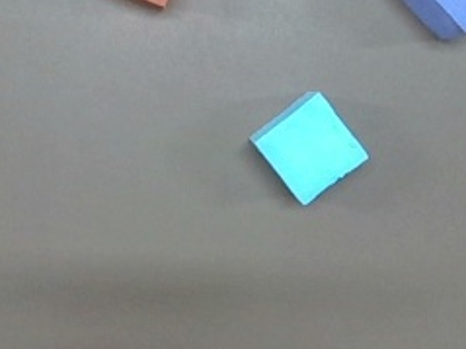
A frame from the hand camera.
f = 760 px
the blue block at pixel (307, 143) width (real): 0.06 m
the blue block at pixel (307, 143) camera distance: 0.55 m
